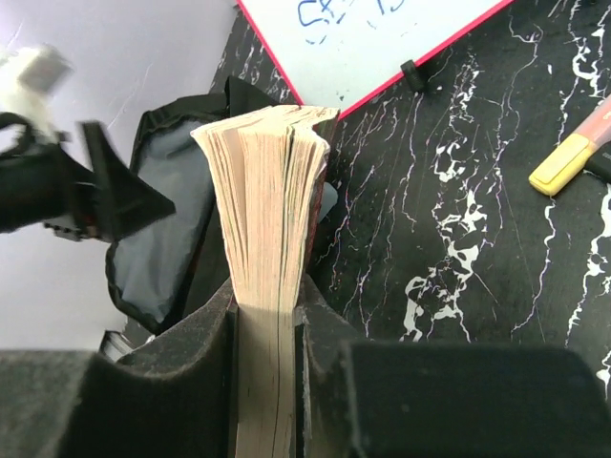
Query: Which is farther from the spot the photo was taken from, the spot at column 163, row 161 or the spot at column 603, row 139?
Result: The spot at column 163, row 161.
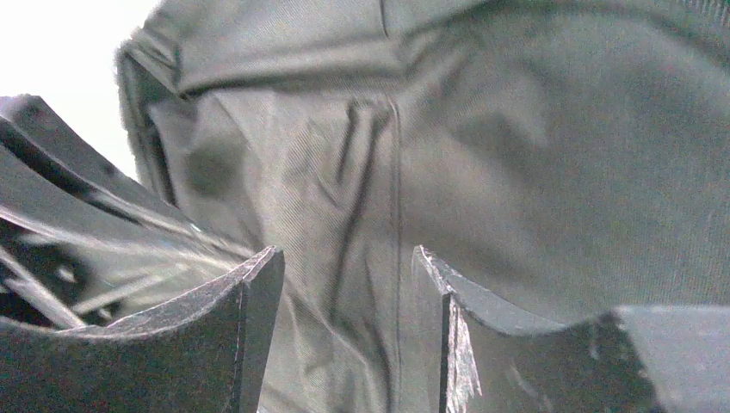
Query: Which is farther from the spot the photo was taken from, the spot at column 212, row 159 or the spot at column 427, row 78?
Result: The spot at column 212, row 159.
